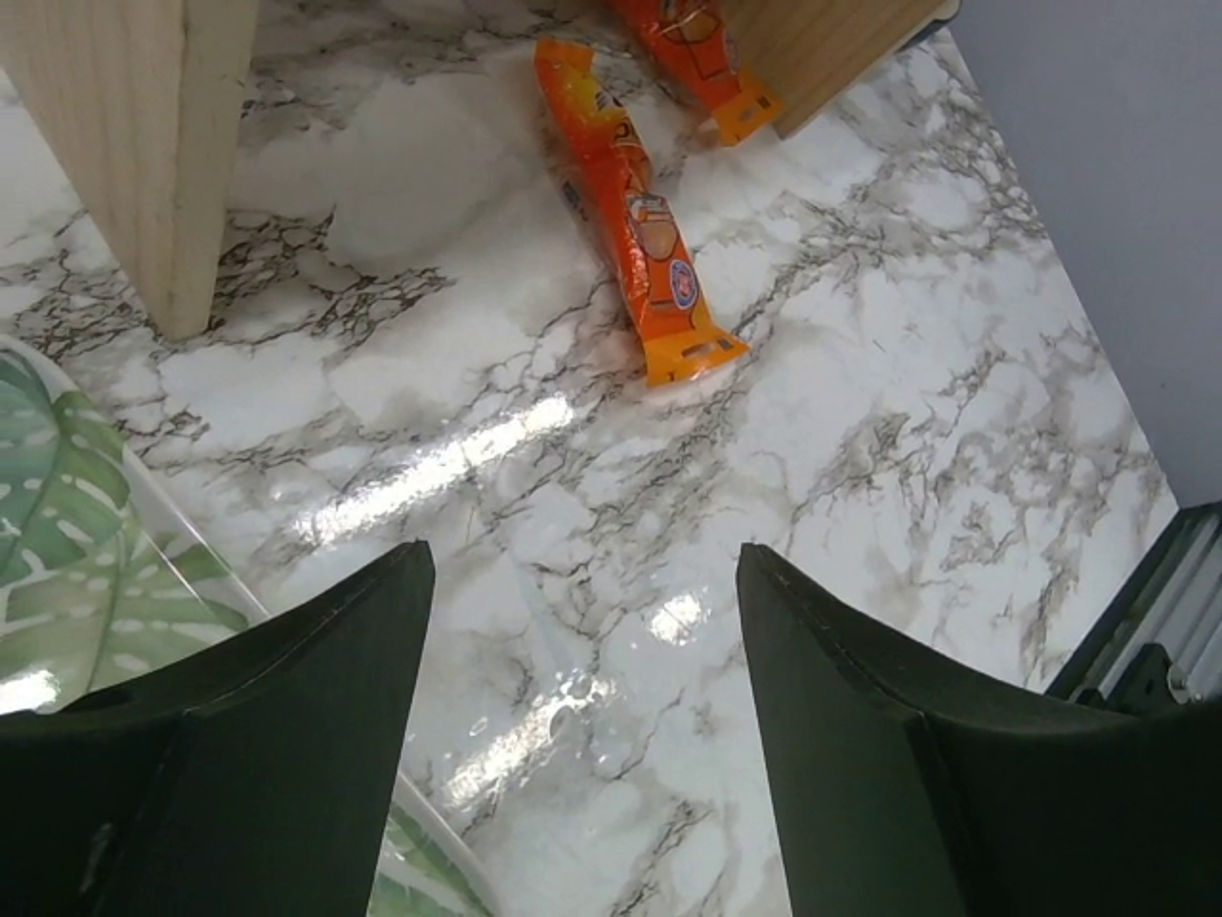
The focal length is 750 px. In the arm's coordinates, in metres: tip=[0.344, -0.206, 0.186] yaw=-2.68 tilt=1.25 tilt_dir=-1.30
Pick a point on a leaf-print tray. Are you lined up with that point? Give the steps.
Leaf-print tray: at (117, 591)
Spot straight below the gripper: (379, 637)
Gap right in the image ~ -0.088 m
Gap up in the image ~ 0.009 m
Image right, in the arm's axes = (cos(yaw), sin(yaw)) = (cos(-2.68), sin(-2.68)) = (-0.895, -0.445)
Image up, in the arm's axes = (-sin(yaw), cos(yaw)) = (0.445, -0.895)
Move = gap right * image right + gap up * image up = -0.088 * (-0.895, -0.445) + 0.009 * (0.445, -0.895) = (0.083, 0.031) m
New position = tip + move = (0.344, -0.206) + (0.083, 0.031) = (0.427, -0.175) m
Length of the move = sqrt(0.083**2 + 0.031**2) = 0.089 m
Lined up (within 0.02 m)? 0.089 >= 0.02, so no
